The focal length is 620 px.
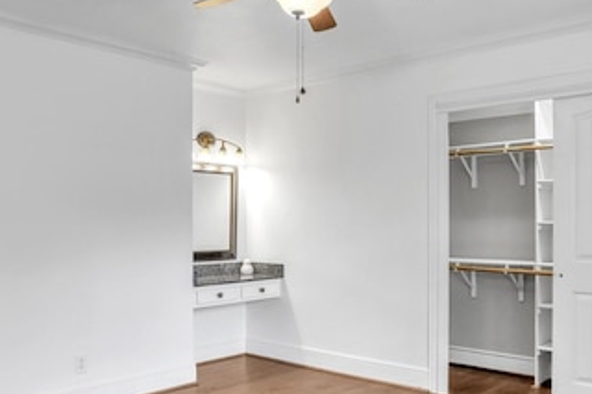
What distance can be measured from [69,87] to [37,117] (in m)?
0.30

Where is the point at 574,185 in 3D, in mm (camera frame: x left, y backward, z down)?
(-1753, -3860, -69)

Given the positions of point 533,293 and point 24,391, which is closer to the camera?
point 24,391

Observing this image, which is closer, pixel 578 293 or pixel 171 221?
pixel 578 293

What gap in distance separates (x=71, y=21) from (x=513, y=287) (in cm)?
389

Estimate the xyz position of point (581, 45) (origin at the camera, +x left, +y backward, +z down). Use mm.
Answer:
(-1759, -3800, -930)

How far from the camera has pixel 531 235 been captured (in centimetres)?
503

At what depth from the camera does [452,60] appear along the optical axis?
14.4 ft

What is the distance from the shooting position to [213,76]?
5293 millimetres

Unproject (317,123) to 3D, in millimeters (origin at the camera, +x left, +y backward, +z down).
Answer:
(-185, -5268, -624)

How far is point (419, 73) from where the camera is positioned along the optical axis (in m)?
4.57

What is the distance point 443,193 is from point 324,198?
1.11 meters

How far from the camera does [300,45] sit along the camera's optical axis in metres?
4.34

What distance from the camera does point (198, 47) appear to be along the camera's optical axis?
4.42m

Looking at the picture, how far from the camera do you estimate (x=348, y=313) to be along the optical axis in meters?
4.99

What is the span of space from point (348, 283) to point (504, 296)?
4.39 ft

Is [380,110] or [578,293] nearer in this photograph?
[578,293]

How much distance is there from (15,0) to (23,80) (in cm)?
53

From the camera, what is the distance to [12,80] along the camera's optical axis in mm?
3839

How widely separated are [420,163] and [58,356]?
282 cm

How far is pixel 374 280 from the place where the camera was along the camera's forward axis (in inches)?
190
